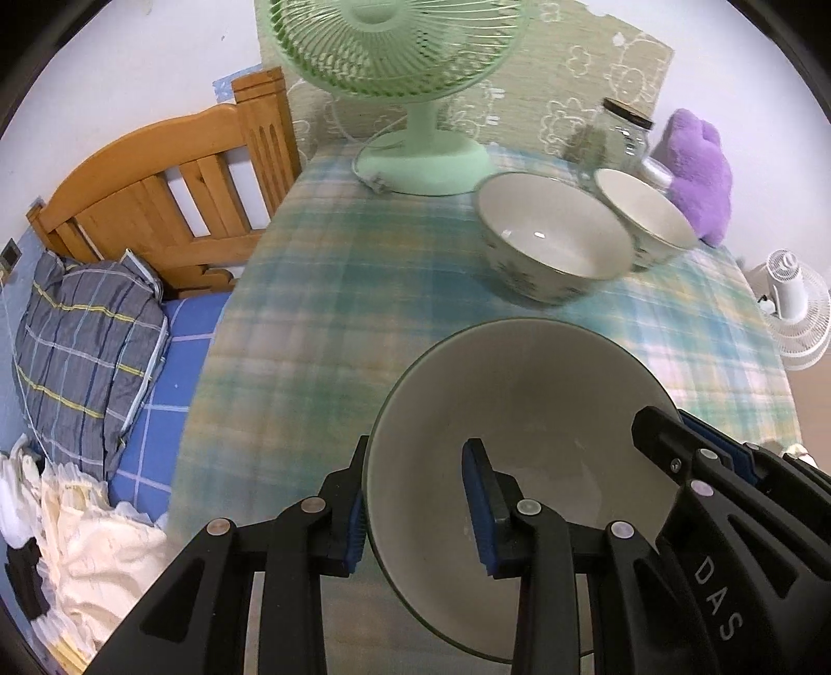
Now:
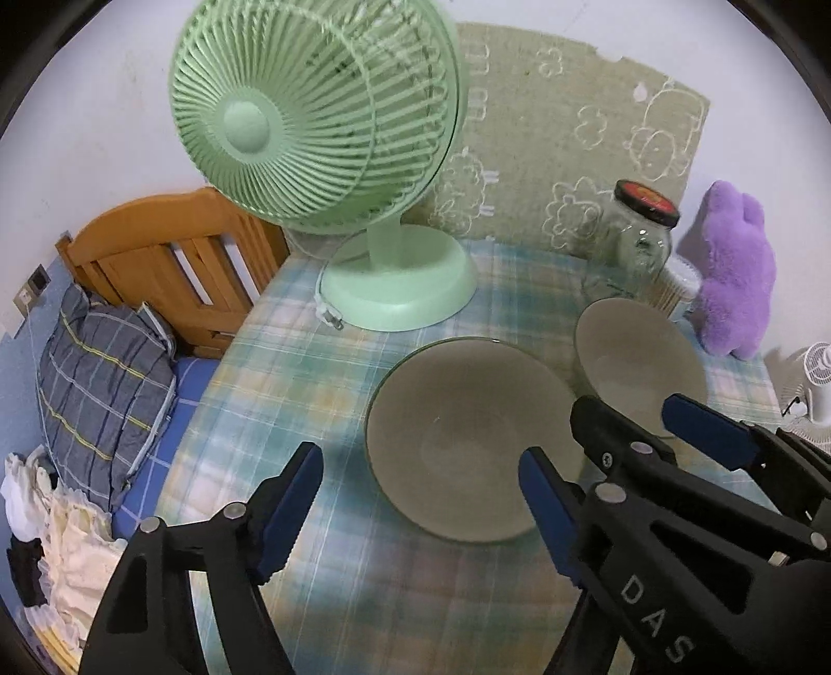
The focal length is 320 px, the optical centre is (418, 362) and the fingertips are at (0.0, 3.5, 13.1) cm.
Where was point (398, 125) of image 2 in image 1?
[490, 20]
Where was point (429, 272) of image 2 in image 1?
[459, 157]
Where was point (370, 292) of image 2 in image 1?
[409, 168]
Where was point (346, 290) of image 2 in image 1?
[387, 166]
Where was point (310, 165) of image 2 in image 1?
[422, 35]
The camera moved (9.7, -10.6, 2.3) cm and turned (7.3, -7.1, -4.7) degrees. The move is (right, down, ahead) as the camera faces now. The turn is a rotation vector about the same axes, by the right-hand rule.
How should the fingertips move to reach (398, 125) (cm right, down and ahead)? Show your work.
Same point in image 1: (490, 20)
Lens distortion: too large to triangulate
Estimated depth ≈ 12.4 cm
Right of the camera ≈ -1.0 cm
Down from the camera ≈ -11.5 cm
From the fingertips = (right, down, depth) − fingertips = (-1.0, -11.5, 12.4) − (0.0, 3.5, 13.1) = (-1.0, -15.0, -0.7) cm
Would the fingertips close on that exact spot? no
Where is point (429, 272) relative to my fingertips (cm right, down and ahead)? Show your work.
Same point in image 1: (459, 157)
Lens distortion: too large to triangulate
Estimated depth ≈ 32.0 cm
Right of the camera ≈ 1.1 cm
Down from the camera ≈ -9.2 cm
From the fingertips = (right, down, depth) − fingertips = (1.1, -9.2, 32.0) − (0.0, 3.5, 13.1) = (1.1, -12.7, 18.9) cm
Would the fingertips close on that exact spot? no
